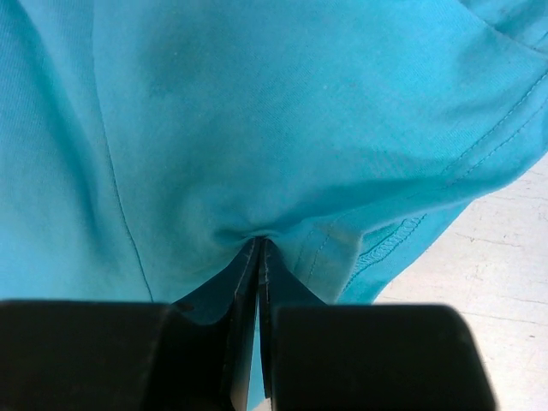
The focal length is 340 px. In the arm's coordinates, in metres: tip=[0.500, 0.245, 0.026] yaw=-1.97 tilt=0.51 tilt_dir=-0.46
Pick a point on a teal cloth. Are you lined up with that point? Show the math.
Teal cloth: pixel (174, 130)
Where the gripper would land: (260, 247)
Offset right in the picture: about -0.033 m
Offset up in the picture: about 0.051 m
Picture right, in the arm's axes = (cos(yaw), sin(yaw)) = (cos(-1.97), sin(-1.97)) = (-0.389, -0.921)
Picture up, in the arm's axes = (-sin(yaw), cos(yaw)) = (0.921, -0.389)
Move = offset right * picture right + offset up * picture up = -0.033 * (-0.389, -0.921) + 0.051 * (0.921, -0.389) = (0.060, 0.011) m
Target = tip + move = (0.500, 0.245) + (0.060, 0.011) = (0.560, 0.256) m
Length of the move = sqrt(0.060^2 + 0.011^2) = 0.061 m
Lined up (within 0.02 m)? 0.061 >= 0.02, so no
